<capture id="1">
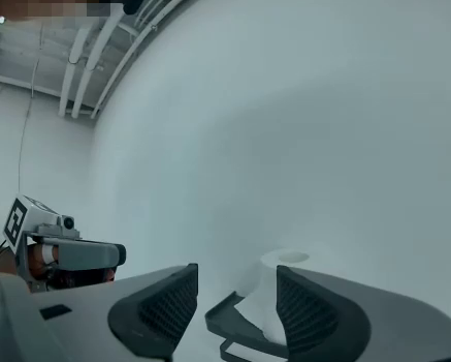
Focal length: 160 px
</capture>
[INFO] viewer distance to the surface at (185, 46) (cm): 54.9
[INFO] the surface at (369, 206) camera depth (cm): 17.1
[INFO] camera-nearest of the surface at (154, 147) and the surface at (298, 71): surface at (298, 71)
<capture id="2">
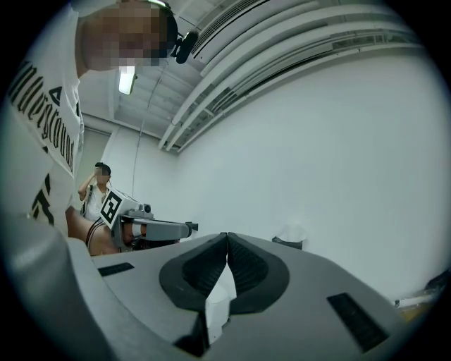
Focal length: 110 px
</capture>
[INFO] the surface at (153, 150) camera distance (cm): 201.9
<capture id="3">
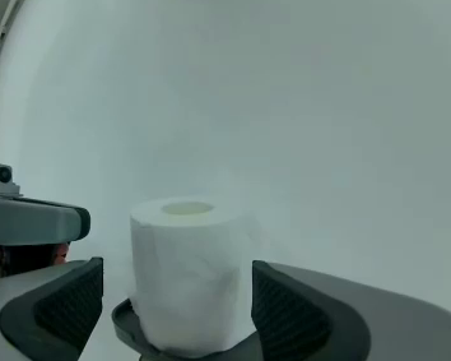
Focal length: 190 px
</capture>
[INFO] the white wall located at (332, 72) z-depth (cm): 16.1
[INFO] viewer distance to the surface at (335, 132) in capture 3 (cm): 16.8
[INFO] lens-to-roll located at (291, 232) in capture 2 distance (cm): 57.2
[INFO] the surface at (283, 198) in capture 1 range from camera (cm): 25.0
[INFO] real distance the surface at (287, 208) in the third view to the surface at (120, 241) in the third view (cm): 25.0
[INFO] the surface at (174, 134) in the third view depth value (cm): 22.1
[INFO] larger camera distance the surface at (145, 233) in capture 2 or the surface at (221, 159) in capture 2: surface at (221, 159) in capture 2
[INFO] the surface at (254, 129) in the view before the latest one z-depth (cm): 96.5
